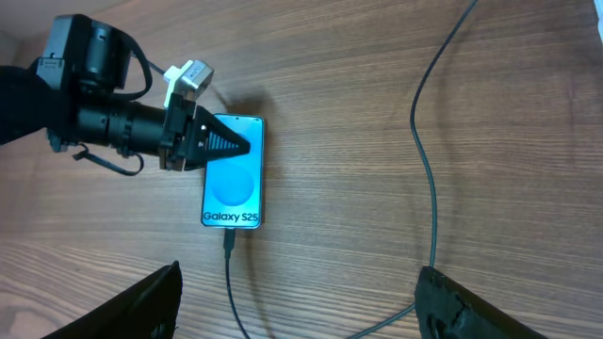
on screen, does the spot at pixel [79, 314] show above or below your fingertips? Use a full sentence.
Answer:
The spot at pixel [79, 314] appears below the fingertips in the image.
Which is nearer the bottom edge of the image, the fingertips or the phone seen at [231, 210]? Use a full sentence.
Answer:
The fingertips are closer to the bottom edge than the phone seen at [231, 210].
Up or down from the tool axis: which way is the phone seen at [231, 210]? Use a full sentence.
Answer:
In the gripper's frame, the vertical direction toward the phone seen at [231, 210] is down.
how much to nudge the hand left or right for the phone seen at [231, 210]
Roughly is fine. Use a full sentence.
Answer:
The arm's lateral step to align the jaws with the phone seen at [231, 210] is 8 centimeters left.
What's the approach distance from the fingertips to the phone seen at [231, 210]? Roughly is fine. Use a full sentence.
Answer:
Projected onto the approach axis, the distance from the fingertips to the phone seen at [231, 210] comes to 24 centimeters.
